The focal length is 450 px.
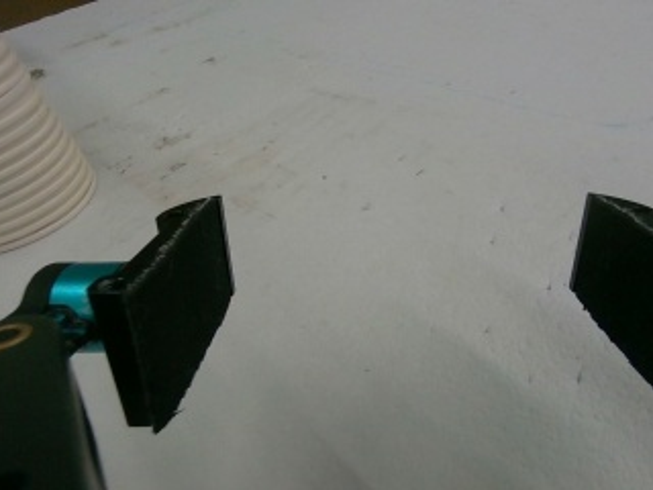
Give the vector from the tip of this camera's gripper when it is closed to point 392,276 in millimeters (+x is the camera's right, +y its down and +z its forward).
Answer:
(5, 5, 48)

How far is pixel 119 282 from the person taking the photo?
7.0 centimetres

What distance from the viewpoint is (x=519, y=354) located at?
128 millimetres

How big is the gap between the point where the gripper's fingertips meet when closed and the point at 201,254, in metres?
0.048

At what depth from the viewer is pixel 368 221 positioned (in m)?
0.182

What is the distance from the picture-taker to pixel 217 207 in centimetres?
10.2

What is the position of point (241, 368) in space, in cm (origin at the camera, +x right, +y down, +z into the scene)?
(-2.6, 3.9, 14.4)

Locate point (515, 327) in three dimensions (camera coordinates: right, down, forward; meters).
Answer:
(0.060, 0.026, 0.135)

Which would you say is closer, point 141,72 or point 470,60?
point 470,60

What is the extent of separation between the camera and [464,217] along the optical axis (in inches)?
6.83

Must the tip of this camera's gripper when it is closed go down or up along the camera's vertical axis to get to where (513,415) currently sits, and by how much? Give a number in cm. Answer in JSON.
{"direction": "down", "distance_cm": 4.0}

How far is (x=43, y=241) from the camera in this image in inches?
8.34

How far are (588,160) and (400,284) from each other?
0.348 ft

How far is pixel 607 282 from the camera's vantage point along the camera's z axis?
0.290 feet

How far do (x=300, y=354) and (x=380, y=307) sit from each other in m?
0.031

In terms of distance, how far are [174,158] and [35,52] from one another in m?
0.286

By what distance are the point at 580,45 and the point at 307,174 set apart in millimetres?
196

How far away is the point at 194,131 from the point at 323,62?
104 millimetres

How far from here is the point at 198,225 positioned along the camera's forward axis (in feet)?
0.301

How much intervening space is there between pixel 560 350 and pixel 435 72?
197 millimetres

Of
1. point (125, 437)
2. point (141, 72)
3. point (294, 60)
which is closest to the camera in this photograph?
point (125, 437)

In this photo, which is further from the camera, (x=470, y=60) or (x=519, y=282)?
(x=470, y=60)

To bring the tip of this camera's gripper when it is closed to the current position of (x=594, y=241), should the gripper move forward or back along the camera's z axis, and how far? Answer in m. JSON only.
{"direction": "back", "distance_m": 0.018}

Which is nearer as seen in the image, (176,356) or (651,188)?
(176,356)

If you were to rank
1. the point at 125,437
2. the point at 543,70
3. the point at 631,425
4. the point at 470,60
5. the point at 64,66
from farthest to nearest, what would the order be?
the point at 64,66 > the point at 470,60 > the point at 543,70 > the point at 125,437 > the point at 631,425

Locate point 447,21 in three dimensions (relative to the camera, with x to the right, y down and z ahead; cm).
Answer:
(9.2, -16.9, 32.6)

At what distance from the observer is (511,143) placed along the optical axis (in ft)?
0.663
